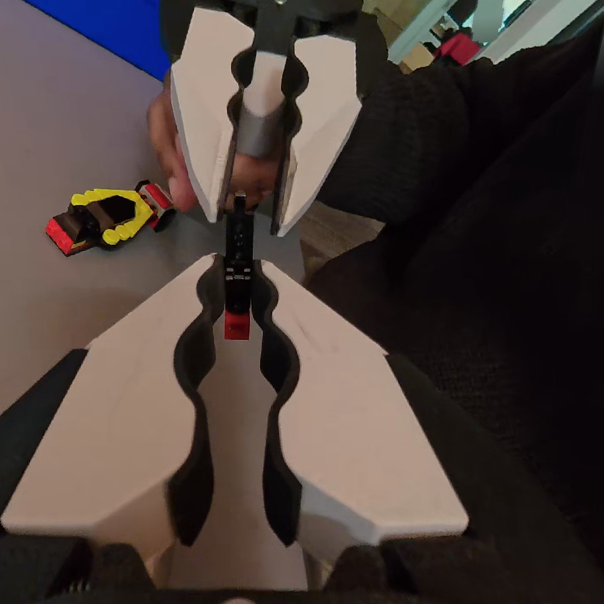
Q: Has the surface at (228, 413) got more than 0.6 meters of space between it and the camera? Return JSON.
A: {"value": false}
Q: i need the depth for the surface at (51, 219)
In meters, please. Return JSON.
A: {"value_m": 0.208}
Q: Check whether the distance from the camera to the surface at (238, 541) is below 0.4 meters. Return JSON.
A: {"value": true}
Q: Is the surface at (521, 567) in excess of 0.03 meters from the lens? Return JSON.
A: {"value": true}
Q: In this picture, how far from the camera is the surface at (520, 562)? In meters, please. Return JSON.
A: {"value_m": 0.064}
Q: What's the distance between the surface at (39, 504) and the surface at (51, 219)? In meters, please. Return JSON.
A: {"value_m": 0.180}
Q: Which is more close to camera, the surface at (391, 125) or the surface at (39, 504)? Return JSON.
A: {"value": "surface at (39, 504)"}
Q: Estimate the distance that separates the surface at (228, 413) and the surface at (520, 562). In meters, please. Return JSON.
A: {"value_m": 0.181}
